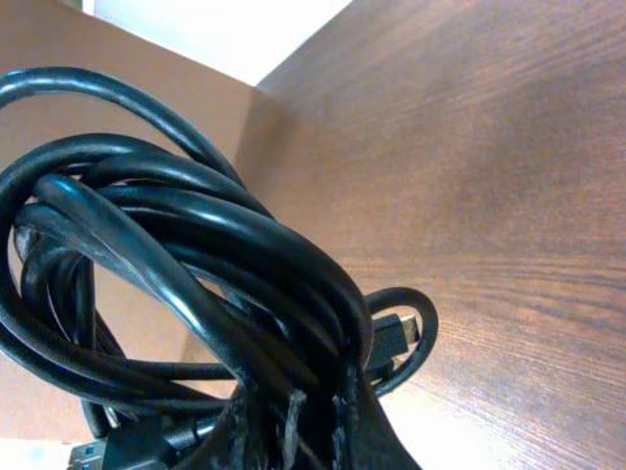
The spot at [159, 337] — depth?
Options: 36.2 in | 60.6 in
36.2 in
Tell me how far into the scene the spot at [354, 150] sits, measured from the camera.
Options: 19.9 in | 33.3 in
19.9 in
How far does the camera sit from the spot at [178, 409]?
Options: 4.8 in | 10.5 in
4.8 in
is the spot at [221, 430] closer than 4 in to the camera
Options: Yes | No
Yes
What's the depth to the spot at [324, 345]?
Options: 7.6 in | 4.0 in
4.0 in
